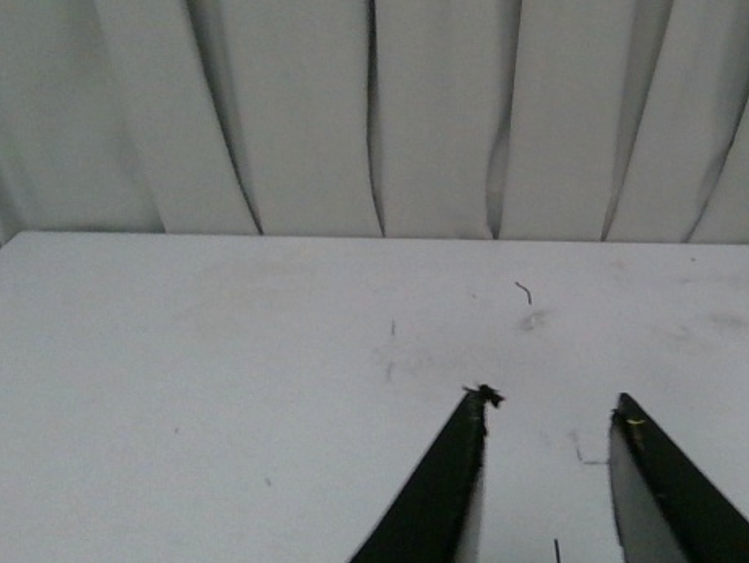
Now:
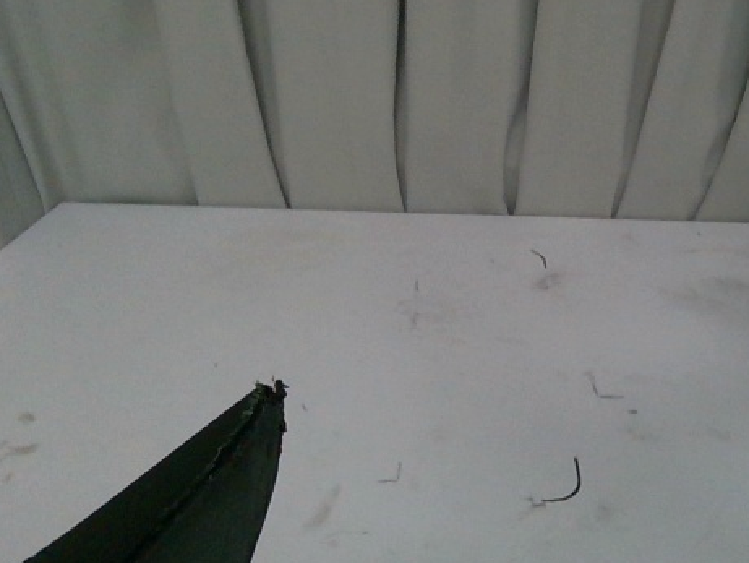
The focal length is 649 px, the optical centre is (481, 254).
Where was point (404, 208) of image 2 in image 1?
[382, 233]
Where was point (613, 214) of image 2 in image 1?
[603, 238]
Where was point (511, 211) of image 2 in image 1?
[495, 235]
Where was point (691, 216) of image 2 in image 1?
[685, 239]
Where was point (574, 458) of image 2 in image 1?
[555, 541]
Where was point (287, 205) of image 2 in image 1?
[259, 231]
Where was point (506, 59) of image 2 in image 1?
[486, 83]
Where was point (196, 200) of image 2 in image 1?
[163, 227]
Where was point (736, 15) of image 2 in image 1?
[736, 33]
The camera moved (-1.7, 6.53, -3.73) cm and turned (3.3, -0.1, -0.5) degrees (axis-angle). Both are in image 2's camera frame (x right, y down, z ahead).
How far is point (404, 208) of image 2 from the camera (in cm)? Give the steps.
Same point in image 1: (382, 233)
Lens distortion: small
Without the rotation = (382, 233) rotated by (-3.3, 0.1, 0.5) degrees = (383, 270)
Disparity in y = 270 − 208 = 62 px
Pixels from centre = 270 − 254 = 16 px
Depth = (focal length × move down − pixels from centre × move ahead) ÷ disparity = (649 × 6.53 − 16 × (-3.73)) ÷ 62 = (4237.97 − (-59.68)) ÷ 62 = 4297.65 ÷ 62 = 69.3 cm
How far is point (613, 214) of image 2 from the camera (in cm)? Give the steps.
Same point in image 1: (603, 238)
Lens distortion: small
Without the rotation = (603, 238) rotated by (-3.3, 0.1, 0.5) degrees = (604, 276)
Disparity in y = 276 − 214 = 62 px
Pixels from centre = 276 − 254 = 22 px
Depth = (focal length × move down − pixels from centre × move ahead) ÷ disparity = (649 × 6.53 − 22 × (-3.73)) ÷ 62 = (4237.97 − (-82.06)) ÷ 62 = 4320.03 ÷ 62 = 69.7 cm
